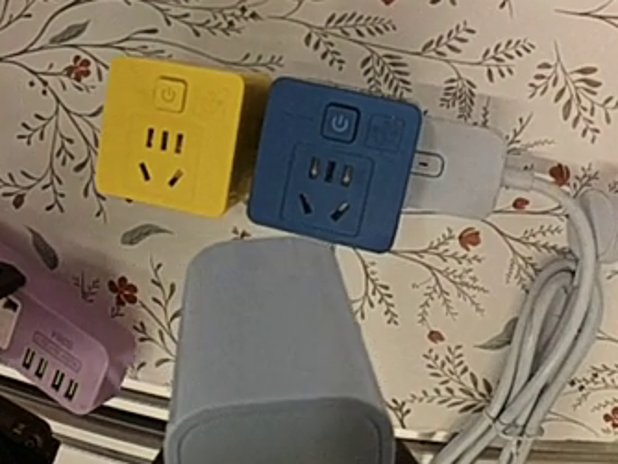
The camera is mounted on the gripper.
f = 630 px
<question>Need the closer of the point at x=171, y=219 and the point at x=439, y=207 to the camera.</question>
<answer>the point at x=439, y=207</answer>
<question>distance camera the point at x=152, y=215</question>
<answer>approximately 34.8 centimeters</answer>
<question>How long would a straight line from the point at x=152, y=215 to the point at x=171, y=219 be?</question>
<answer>approximately 1.1 centimeters</answer>
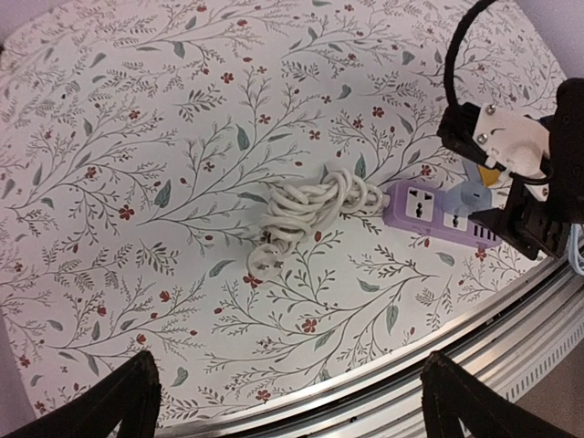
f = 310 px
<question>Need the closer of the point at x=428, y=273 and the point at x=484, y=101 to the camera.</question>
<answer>the point at x=428, y=273</answer>
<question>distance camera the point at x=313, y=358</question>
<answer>approximately 30.7 centimeters</answer>
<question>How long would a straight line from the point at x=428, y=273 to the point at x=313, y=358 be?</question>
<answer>approximately 16.4 centimeters</answer>
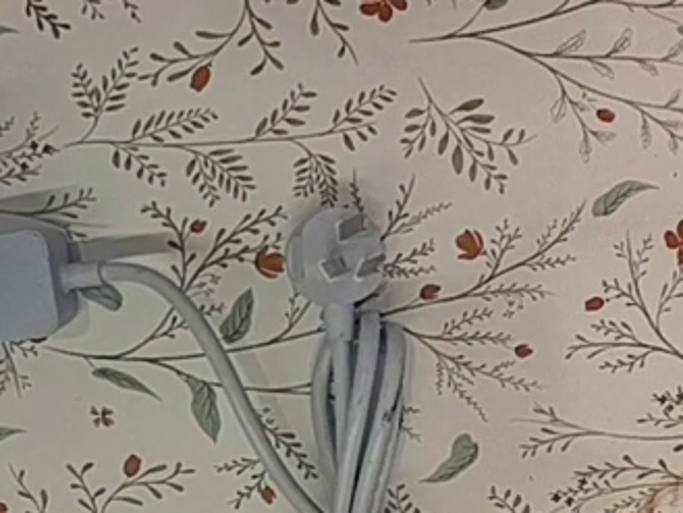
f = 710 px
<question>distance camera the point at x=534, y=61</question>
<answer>approximately 28.0 centimeters</answer>
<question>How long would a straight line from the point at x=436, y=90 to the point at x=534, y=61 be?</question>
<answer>approximately 4.4 centimeters</answer>
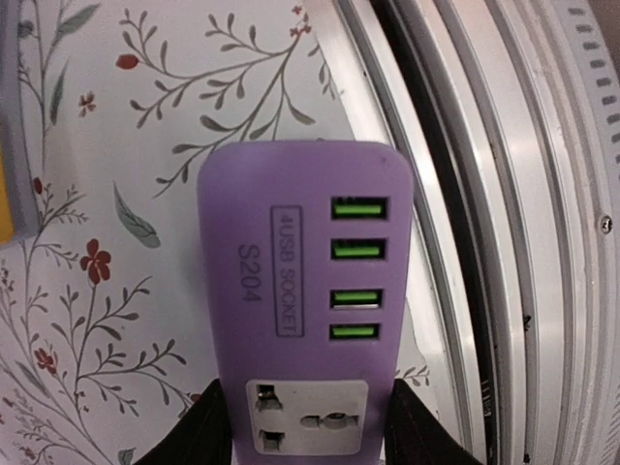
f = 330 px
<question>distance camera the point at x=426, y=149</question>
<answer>approximately 13.6 centimeters</answer>
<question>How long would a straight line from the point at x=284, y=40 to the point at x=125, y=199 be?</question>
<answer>approximately 9.1 centimeters</answer>
